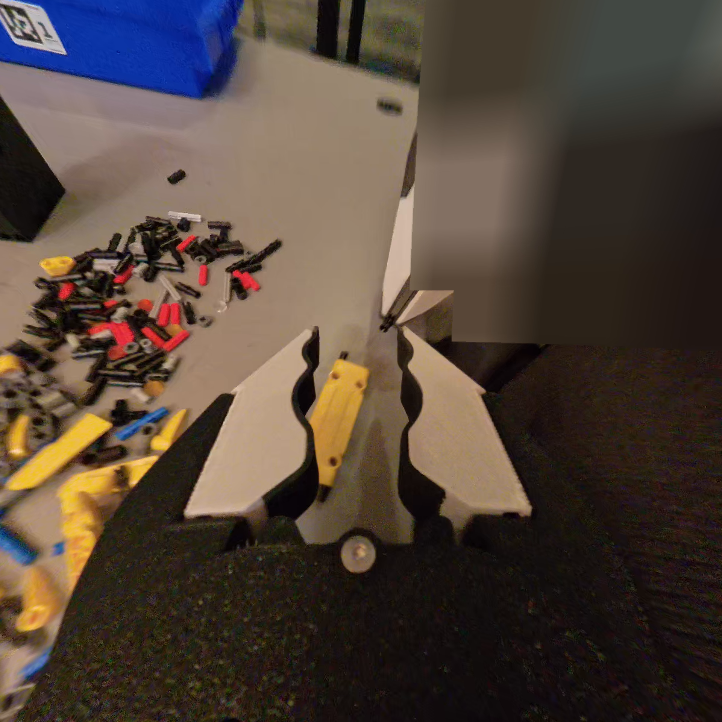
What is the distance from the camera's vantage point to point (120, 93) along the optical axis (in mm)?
293

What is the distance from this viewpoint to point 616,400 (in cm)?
14.7

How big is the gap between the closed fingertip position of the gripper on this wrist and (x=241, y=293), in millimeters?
104

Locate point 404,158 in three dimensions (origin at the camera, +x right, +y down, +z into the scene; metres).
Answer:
(0.047, -0.222, 0.332)

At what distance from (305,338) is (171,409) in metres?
0.099

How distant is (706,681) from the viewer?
99mm

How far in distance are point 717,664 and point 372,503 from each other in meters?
0.129

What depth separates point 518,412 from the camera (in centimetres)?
18.9

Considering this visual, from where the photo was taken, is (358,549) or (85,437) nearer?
(358,549)

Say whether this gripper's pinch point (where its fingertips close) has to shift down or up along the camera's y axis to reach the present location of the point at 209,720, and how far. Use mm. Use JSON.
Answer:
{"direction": "down", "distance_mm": 58}

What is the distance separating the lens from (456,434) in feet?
0.261

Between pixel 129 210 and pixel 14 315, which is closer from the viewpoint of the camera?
pixel 14 315

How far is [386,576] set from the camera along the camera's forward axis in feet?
0.162

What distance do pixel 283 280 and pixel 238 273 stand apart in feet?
0.102

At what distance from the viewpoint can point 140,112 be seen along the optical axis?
0.284m

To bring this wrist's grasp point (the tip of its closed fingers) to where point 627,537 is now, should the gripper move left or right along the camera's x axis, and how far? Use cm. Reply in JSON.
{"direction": "right", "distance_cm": 11.0}

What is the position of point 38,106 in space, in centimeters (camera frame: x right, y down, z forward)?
(-27.9, -22.1, 26.3)

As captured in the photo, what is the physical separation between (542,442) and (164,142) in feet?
1.244

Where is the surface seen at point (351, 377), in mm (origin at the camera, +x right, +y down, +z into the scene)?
(-6, 10, 188)

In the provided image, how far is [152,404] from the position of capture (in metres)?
0.166

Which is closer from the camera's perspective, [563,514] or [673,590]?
[563,514]

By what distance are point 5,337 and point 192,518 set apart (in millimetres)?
199

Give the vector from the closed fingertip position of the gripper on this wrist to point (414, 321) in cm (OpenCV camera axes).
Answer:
(4.0, -1.5, 7.3)

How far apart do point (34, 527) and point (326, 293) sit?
0.632 feet

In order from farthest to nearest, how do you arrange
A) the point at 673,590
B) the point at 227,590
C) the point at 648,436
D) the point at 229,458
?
1. the point at 648,436
2. the point at 673,590
3. the point at 229,458
4. the point at 227,590

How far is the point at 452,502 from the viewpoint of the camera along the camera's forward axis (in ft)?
0.211

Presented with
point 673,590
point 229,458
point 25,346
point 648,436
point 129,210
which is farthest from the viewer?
point 129,210
